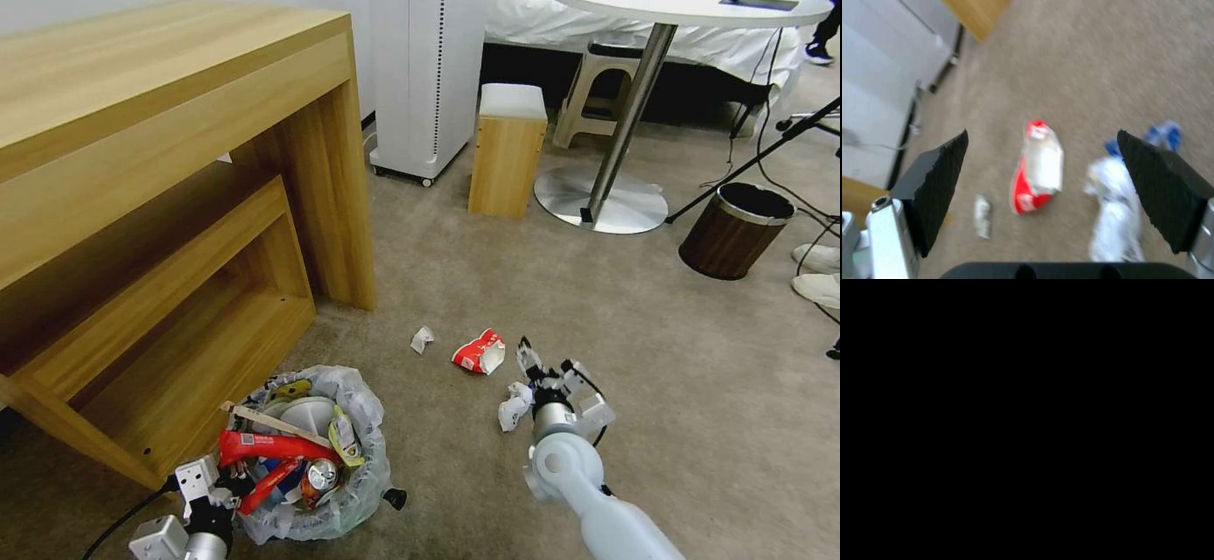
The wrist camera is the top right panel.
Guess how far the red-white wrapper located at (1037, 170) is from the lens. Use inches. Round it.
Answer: About 14 inches
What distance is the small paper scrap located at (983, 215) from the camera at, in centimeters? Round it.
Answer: About 46 centimeters
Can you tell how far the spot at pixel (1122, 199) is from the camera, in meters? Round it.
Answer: About 0.25 meters
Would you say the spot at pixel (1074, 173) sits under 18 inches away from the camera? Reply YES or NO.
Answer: YES
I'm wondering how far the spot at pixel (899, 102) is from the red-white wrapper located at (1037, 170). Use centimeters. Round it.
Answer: About 143 centimeters
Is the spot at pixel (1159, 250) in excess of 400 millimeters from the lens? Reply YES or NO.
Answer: NO
